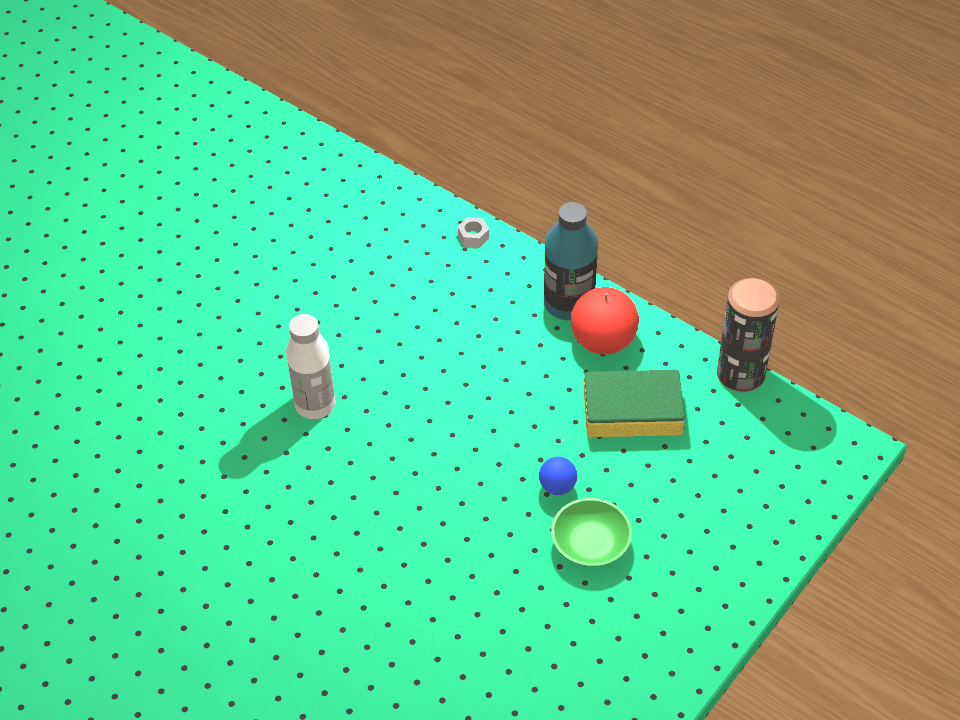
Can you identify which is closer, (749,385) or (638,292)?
(749,385)

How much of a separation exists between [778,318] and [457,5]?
1.018 meters

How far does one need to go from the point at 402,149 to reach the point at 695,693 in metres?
1.780

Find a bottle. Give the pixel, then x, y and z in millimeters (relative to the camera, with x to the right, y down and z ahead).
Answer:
(569, 260), at (97, -108, 1833)

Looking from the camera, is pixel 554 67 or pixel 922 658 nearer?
pixel 922 658

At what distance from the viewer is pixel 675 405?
1.793m

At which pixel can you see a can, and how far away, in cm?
(747, 334), 176.4 cm

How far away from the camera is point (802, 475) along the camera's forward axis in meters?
1.773

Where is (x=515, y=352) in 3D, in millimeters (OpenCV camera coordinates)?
(39, -8, 1883)

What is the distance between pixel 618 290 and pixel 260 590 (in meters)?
0.509

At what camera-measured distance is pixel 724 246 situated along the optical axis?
9.968 ft

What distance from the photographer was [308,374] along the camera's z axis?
5.801ft

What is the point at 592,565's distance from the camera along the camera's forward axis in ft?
5.525

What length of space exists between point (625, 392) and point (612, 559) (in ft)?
0.665

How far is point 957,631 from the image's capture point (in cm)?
253.8

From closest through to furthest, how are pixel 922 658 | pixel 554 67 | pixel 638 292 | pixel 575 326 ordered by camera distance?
pixel 575 326 < pixel 922 658 < pixel 638 292 < pixel 554 67

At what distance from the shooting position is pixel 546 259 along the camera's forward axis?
1860mm

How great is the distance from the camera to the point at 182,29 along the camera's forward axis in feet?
11.271

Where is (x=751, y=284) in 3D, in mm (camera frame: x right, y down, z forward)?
(282, -79, 1763)
